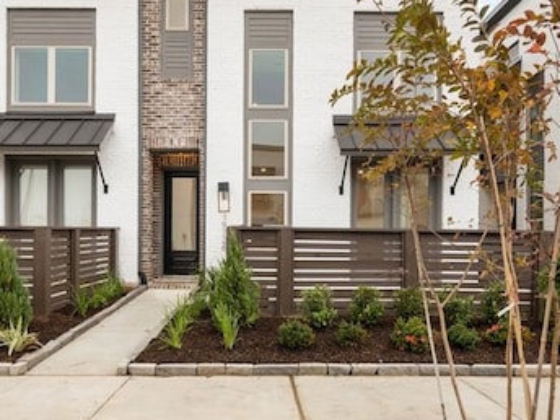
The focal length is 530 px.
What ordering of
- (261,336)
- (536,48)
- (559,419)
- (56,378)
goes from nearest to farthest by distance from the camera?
(536,48)
(559,419)
(56,378)
(261,336)

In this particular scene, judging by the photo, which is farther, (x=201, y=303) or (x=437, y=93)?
(x=437, y=93)

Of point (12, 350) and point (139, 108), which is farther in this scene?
point (139, 108)

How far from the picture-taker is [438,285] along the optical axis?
24.4ft

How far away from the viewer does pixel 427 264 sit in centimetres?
749

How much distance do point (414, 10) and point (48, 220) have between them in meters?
10.3

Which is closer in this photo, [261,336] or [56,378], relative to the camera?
[56,378]

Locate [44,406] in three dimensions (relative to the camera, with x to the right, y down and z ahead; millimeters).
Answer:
(-2066, 1717, 4586)

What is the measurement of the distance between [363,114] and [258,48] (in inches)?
336

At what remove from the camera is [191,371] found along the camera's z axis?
18.4ft

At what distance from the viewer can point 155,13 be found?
36.9ft

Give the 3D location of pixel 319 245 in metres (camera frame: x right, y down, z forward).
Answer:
(0.55, 0.49, 7.48)

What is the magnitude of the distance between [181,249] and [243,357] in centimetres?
661

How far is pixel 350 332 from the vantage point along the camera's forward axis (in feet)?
20.7

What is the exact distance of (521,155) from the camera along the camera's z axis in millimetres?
2801

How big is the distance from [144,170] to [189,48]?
2823 millimetres

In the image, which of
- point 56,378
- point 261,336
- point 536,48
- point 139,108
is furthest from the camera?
point 139,108

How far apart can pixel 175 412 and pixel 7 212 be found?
8.23 meters

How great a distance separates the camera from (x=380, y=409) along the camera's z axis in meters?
4.62

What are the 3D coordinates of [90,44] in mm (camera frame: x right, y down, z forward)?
(-4041, -3514, 11015)

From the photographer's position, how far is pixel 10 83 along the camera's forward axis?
1088cm

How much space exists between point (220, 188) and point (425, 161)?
7747mm

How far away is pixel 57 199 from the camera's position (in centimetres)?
1107
